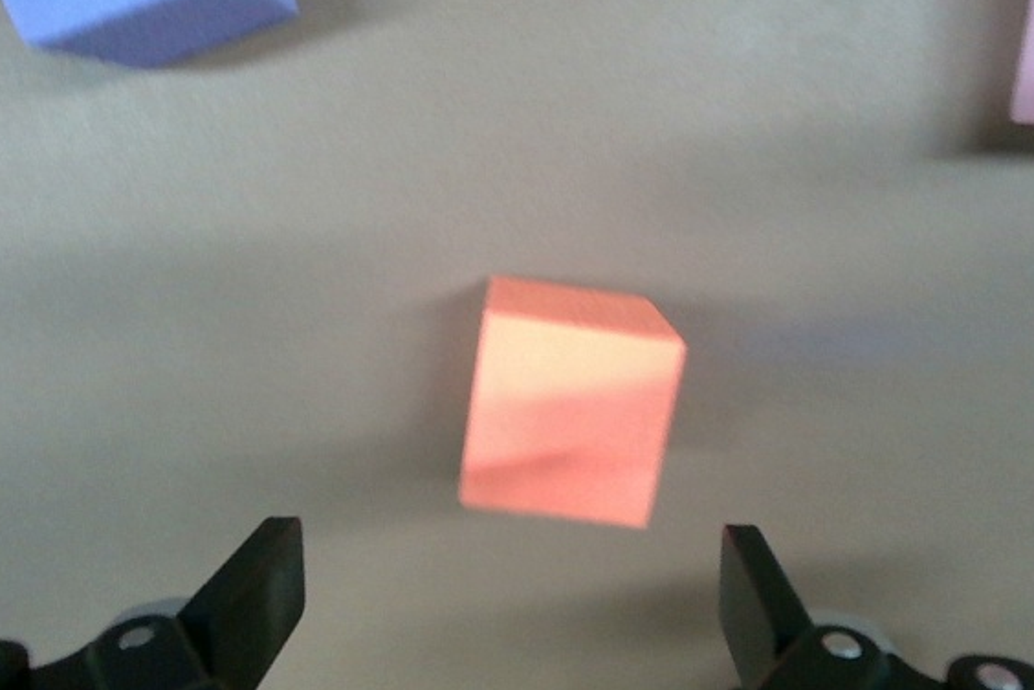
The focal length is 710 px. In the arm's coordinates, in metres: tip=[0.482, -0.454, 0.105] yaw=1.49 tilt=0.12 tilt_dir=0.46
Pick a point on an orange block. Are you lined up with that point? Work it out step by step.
Orange block: at (572, 424)
Going straight down, the gripper lands at: (513, 469)
Offset right in the image: about 0.018 m
Offset up in the image: about 0.013 m
Image right, in the arm's axes = (cos(yaw), sin(yaw)) = (cos(1.49), sin(1.49)) = (0.081, 0.997)
Image up, in the arm's axes = (-sin(yaw), cos(yaw)) = (-0.997, 0.081)
Move = offset right * image right + offset up * image up = 0.018 * (0.081, 0.997) + 0.013 * (-0.997, 0.081) = (-0.012, 0.019) m
New position = tip + move = (0.482, -0.454) + (-0.012, 0.019) = (0.470, -0.435) m
Length of the move = sqrt((-0.012)^2 + 0.019^2) = 0.022 m
Lined up (within 0.02 m)? 0.022 >= 0.02, so no
